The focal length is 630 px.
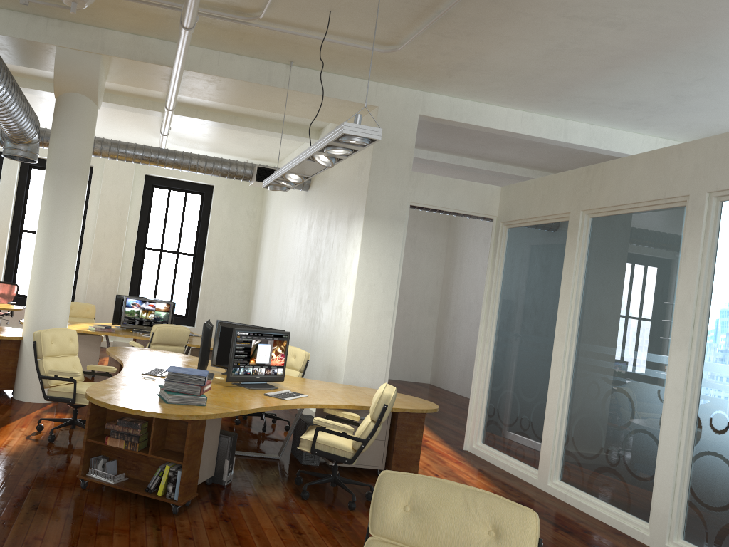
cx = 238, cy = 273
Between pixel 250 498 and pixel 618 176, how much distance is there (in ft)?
15.2

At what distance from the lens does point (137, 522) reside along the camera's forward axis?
426 cm

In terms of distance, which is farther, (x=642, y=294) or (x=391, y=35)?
(x=391, y=35)

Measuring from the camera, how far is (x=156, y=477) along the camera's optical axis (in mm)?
4552

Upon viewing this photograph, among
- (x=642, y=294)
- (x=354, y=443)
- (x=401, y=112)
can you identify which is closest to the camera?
(x=354, y=443)

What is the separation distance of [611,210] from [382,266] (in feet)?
8.41

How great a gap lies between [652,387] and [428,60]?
396 cm

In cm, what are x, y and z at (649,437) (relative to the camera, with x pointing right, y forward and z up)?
(355, 546, -142)

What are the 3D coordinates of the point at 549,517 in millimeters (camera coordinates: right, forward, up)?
(2792, 5657, -2185)

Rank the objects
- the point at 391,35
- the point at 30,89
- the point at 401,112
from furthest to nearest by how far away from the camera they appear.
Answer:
the point at 30,89
the point at 401,112
the point at 391,35

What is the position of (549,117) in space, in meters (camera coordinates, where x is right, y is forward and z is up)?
(4.06, 8.25, 2.03)

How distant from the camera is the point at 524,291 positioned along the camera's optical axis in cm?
748

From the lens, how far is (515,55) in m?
6.56

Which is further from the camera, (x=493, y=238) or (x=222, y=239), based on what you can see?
(x=222, y=239)

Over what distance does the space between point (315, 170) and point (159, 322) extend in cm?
506

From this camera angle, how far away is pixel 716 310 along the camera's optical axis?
5002mm

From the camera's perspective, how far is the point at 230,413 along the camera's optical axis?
4687 mm

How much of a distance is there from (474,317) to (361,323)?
22.9 feet

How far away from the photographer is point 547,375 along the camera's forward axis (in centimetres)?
688

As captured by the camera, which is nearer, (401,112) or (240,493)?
(240,493)

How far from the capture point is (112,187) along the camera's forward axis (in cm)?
1389

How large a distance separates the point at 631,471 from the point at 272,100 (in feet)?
18.6

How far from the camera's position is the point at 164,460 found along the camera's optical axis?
453 cm
